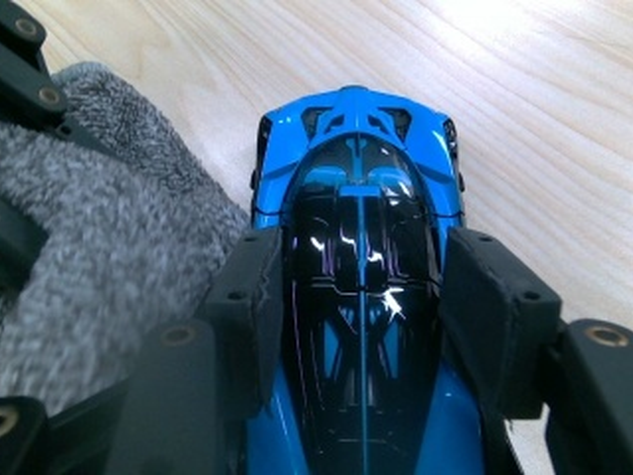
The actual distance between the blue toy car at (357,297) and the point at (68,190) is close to 2.9 inches.
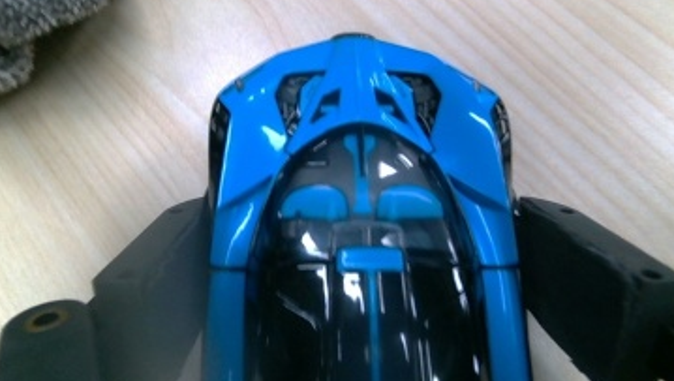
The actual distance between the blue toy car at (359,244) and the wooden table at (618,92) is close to 4.0 inches.
